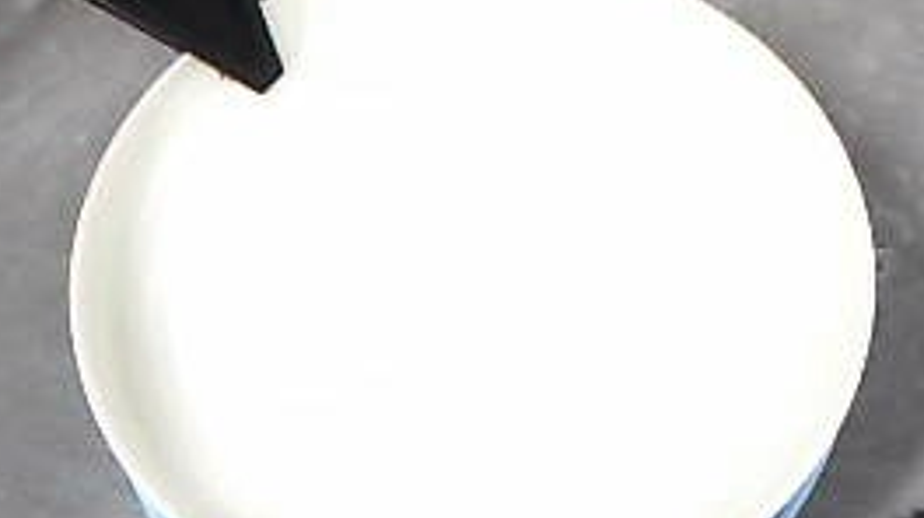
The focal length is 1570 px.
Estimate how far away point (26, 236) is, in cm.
49.5
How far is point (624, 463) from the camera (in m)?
0.39
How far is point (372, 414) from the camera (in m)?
0.41
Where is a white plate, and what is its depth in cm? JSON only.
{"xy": [470, 330], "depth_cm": 41.8}
